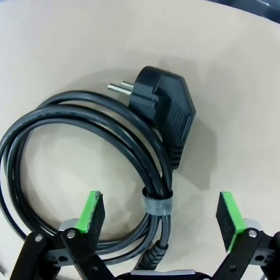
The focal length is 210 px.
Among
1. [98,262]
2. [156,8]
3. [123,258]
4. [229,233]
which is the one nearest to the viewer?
[98,262]

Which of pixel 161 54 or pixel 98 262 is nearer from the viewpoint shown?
pixel 98 262

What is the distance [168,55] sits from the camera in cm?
13.9

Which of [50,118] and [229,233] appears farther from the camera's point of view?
[50,118]

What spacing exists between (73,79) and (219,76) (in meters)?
0.11

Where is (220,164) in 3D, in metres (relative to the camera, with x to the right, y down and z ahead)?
(0.062, 0.019, 0.154)

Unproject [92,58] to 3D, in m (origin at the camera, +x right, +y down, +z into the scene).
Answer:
(-0.035, -0.060, 0.144)

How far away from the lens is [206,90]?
142mm

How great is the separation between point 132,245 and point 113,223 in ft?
0.09

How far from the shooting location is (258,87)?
13.7 cm

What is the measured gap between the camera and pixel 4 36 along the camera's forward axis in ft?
0.48

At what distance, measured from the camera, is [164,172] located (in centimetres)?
13.4

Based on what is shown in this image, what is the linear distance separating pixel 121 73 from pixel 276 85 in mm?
118

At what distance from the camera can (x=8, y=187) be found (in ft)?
0.54

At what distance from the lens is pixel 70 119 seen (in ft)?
0.44

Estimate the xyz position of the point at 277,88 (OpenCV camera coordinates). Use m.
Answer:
(0.106, -0.041, 0.136)

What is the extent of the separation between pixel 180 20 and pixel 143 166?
10.6cm

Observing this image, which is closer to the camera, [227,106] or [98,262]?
[98,262]

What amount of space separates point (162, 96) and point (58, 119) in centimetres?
7.1

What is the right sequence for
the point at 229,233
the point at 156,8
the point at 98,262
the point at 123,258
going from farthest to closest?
1. the point at 123,258
2. the point at 156,8
3. the point at 229,233
4. the point at 98,262

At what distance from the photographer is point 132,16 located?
0.14 m

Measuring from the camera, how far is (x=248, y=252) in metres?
0.07

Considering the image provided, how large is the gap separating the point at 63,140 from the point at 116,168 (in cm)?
4.7
